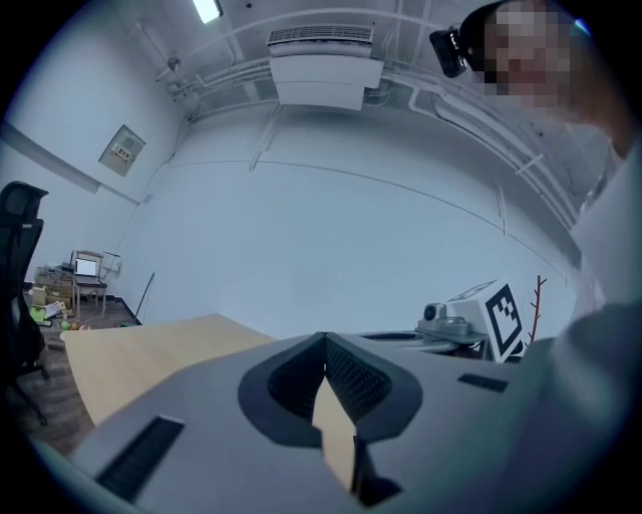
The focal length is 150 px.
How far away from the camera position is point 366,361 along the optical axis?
6.8 centimetres

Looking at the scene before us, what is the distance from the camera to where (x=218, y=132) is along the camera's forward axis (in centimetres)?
123.4

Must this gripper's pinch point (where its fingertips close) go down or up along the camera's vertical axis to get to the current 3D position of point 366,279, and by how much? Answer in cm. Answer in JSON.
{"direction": "down", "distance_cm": 8.3}

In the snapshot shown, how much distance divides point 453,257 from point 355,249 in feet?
2.386

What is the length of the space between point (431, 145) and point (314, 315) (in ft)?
5.773

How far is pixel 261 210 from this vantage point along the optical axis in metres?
1.016

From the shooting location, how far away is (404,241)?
91.4 cm

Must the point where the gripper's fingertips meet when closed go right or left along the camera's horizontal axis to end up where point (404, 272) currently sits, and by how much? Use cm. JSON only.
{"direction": "right", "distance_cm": 51.9}

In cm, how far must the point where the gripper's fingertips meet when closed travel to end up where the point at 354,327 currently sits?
85.8

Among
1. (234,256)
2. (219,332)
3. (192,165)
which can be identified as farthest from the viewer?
(192,165)

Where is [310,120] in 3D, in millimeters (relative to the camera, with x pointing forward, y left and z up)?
(1149, 103, 1293)

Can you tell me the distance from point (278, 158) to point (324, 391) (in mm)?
1508

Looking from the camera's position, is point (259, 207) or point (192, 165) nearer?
point (259, 207)

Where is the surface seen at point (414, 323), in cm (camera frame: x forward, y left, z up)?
(83.0, -59.4, -42.4)

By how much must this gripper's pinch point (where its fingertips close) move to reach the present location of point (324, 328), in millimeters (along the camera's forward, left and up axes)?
(758, -11, -382)

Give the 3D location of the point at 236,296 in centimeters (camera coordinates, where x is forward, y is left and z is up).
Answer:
(93.4, 57.8, -26.9)

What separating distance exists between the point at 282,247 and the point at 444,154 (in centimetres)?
165.1

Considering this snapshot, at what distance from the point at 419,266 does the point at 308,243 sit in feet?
2.424

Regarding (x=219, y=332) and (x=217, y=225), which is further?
(x=217, y=225)

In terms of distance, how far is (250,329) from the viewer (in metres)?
0.859

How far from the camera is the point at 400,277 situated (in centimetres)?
88.2

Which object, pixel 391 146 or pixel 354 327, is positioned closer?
pixel 354 327

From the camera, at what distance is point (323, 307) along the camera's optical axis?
889 millimetres

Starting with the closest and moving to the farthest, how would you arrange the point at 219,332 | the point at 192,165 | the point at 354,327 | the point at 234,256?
the point at 219,332 < the point at 354,327 < the point at 234,256 < the point at 192,165

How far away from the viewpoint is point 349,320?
86.6 cm

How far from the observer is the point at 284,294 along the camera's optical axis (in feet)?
3.004

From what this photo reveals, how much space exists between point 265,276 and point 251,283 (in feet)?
0.367
